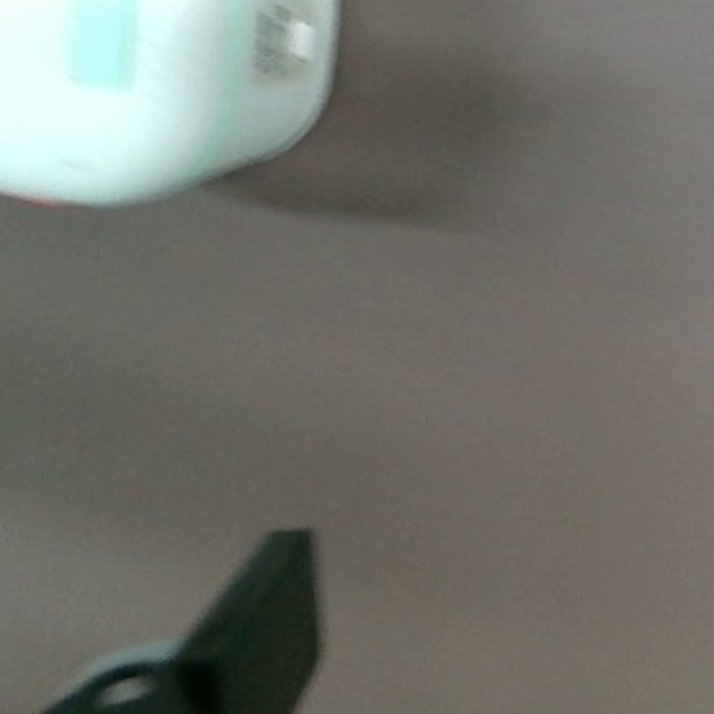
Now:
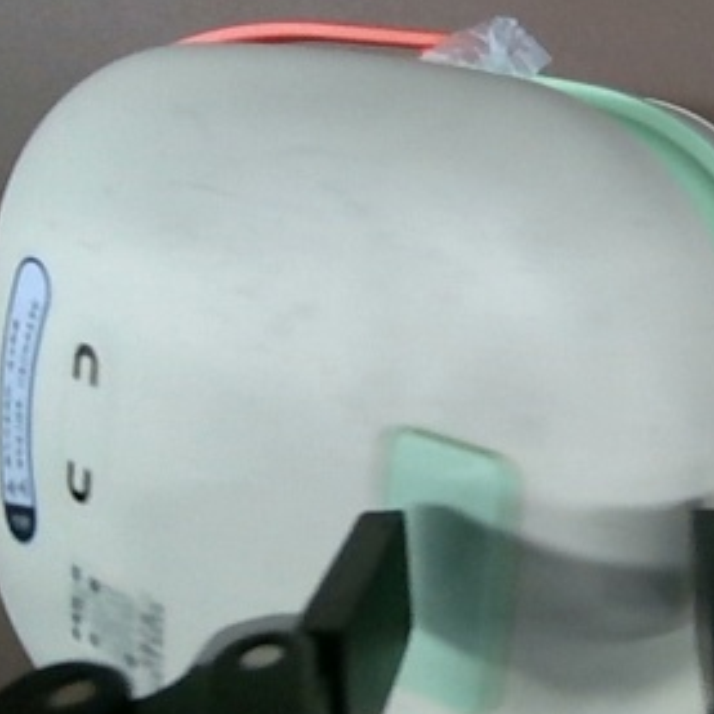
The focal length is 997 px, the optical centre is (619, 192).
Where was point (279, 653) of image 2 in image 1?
on the gripper
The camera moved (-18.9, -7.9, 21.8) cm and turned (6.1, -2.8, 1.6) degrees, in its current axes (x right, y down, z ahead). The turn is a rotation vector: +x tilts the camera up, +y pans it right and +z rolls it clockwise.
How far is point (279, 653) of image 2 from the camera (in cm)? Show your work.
Match in image 1: it moves with the camera, so can't triangulate
Estimated depth ≈ 10.6 cm
